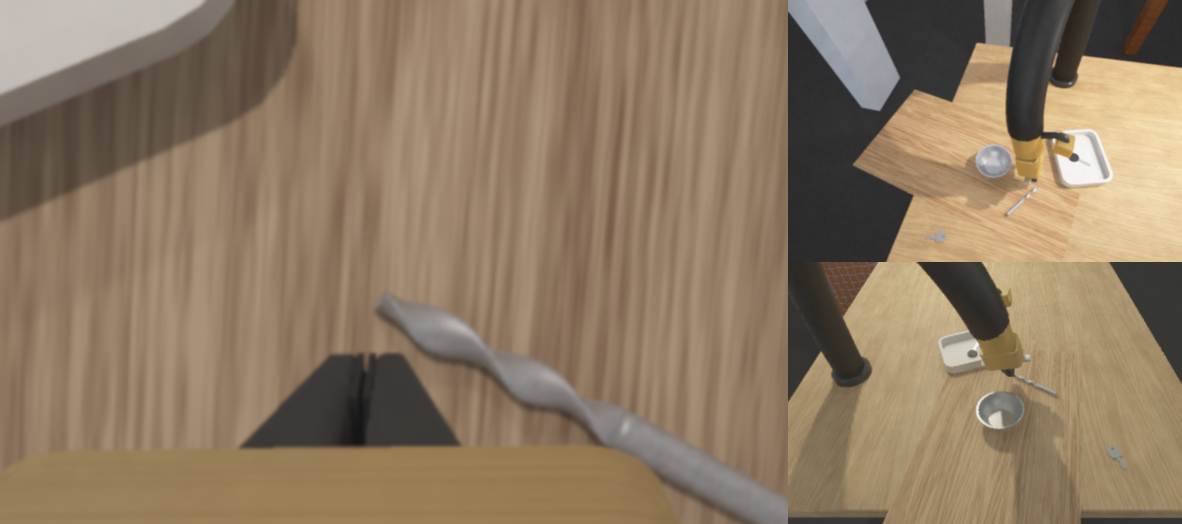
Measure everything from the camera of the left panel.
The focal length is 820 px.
How much further along its pointing direction must the tool tip go to reach the level of the drill bit? 0.8 inches
to point at the drill bit how must the gripper move in left right and up down right: 1.8 inches and down: 0.7 inches
